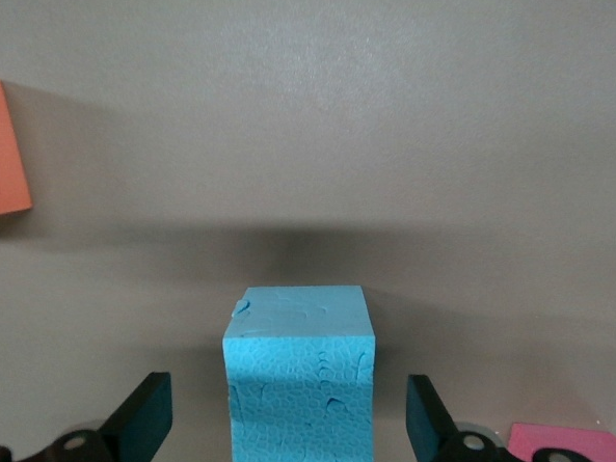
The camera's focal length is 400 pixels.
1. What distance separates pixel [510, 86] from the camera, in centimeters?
19.0 cm
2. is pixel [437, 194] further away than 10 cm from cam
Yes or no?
Yes
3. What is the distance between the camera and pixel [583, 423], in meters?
0.224 m
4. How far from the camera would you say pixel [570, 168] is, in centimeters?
19.7 cm
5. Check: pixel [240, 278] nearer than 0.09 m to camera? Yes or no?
No
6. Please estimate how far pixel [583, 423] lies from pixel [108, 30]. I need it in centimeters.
32.3 cm
